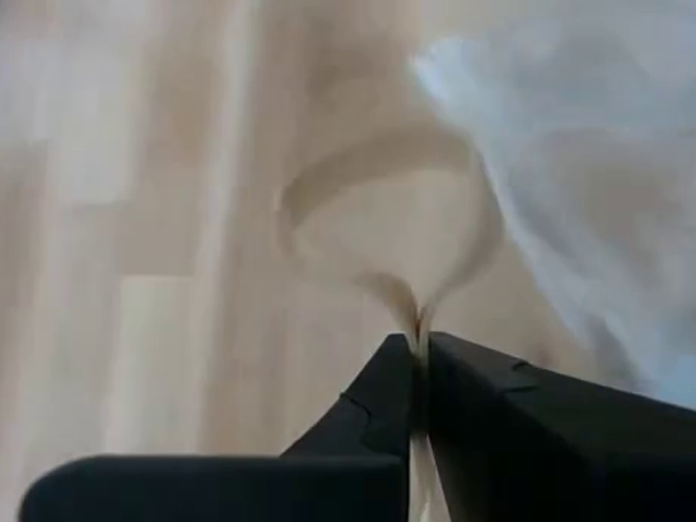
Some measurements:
<question>Would you say the spot at (165, 448) or the spot at (380, 324) is farther from the camera?</question>
<answer>the spot at (165, 448)</answer>
<question>From this vantage point, how far off is the spot at (475, 132)? Answer in cm.</question>
<answer>around 15.7 centimeters</answer>
<question>Tell me how far into the scene the spot at (371, 155) sits, measured from the camera. Answer in cm.</question>
<answer>around 17.3 centimeters</answer>
<question>Could you estimate how far the spot at (37, 474) is from the camera? Answer in cm.</question>
<answer>around 21.2 centimeters</answer>
<question>Give me the range from the camera to the spot at (245, 180). Answer in cm.</question>
<answer>around 19.6 centimeters</answer>
<question>Between the spot at (380, 324) and the spot at (79, 342), what's the distance? Answer in cm.</question>
<answer>around 14.1 centimeters</answer>
<question>The spot at (37, 474) is how far from the spot at (371, 155)? Answer in cm.</question>
<answer>around 19.5 centimeters</answer>
<question>dist the spot at (475, 132) to the spot at (165, 448)? Answer in cm.</question>
<answer>around 16.1 centimeters</answer>
